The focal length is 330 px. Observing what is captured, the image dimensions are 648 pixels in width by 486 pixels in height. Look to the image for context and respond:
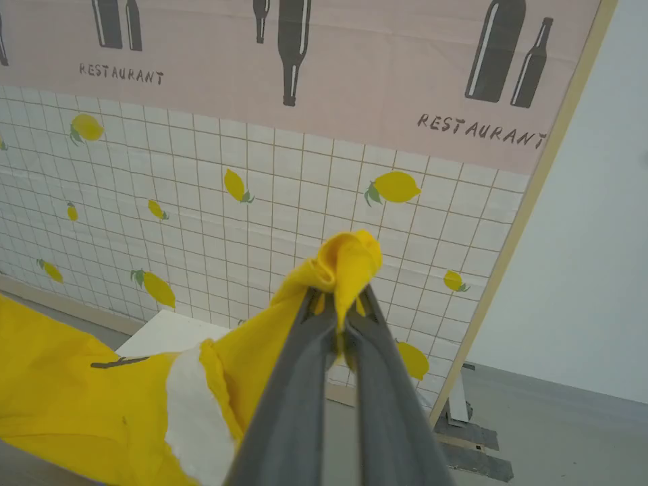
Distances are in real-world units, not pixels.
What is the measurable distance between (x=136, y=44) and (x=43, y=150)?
1.135 ft

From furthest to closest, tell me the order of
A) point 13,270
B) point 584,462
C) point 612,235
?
point 13,270 > point 584,462 > point 612,235

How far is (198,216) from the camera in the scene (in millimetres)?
650

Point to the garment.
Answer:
(46, 384)

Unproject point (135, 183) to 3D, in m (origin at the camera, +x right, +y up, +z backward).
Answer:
(-0.373, 0.117, -0.655)

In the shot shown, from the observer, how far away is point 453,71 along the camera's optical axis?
432 millimetres

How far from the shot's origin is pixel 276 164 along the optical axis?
55.8cm

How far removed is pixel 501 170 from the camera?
1.535 feet

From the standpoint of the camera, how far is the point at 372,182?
527 mm

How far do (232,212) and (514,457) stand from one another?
80.6 cm

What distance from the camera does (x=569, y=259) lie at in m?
0.666

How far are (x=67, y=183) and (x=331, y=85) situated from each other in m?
0.615

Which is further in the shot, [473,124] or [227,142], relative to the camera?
[227,142]

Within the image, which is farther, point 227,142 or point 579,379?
point 579,379

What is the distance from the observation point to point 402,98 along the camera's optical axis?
1.519ft

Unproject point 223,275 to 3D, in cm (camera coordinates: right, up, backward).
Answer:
(-21.1, -6.8, -70.0)

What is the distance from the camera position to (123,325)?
0.884m

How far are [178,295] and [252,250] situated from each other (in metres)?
0.252
